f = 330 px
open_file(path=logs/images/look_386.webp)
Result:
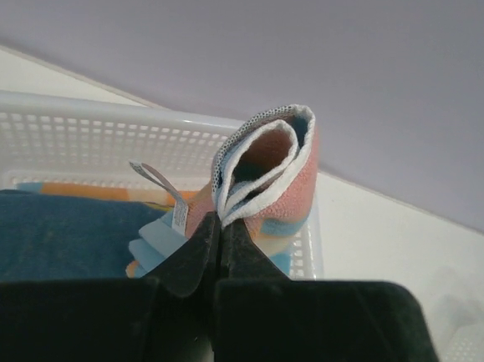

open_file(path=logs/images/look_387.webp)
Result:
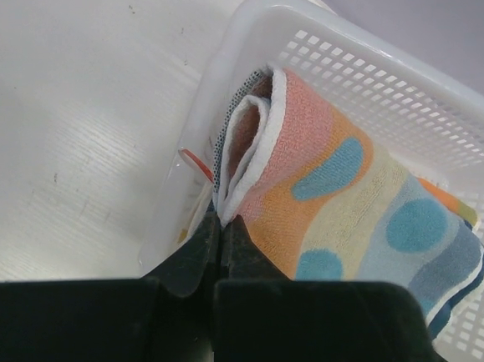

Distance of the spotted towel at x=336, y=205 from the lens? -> 185 mm
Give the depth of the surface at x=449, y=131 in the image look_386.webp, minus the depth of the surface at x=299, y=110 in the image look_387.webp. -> 208 mm
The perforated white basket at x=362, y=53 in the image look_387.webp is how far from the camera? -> 240 mm
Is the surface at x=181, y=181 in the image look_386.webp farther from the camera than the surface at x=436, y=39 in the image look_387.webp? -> yes
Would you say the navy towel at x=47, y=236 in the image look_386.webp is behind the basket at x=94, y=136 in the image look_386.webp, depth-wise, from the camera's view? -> no
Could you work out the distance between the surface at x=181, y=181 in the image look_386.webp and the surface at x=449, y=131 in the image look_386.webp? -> 299 mm
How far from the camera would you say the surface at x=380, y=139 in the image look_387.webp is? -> 337 mm
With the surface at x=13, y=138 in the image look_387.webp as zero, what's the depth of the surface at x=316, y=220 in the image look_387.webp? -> -86 mm
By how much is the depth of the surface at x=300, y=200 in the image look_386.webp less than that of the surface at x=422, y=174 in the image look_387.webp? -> 214 mm
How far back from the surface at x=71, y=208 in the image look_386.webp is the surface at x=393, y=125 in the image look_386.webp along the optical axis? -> 94 mm
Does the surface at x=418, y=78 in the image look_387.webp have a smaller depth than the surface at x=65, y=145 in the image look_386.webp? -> yes
